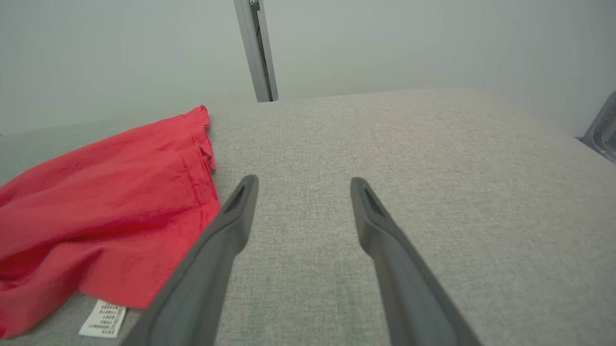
How far off is the label at [102, 319] from whoever took this picture? Tell me briefly. Answer: Somewhere near 13.8 cm.
Depth of the garment at [96, 206] from the viewer? Tell me briefly. Answer: 17.2 cm, roughly.
From the camera's point of view, how much farther is pixel [256, 19] than pixel [130, 153]? Tell me briefly. Answer: 30.6 cm farther.
How far away from the viewer does pixel [256, 68] sit? Tell me briefly. Answer: Somewhere near 62.2 cm.
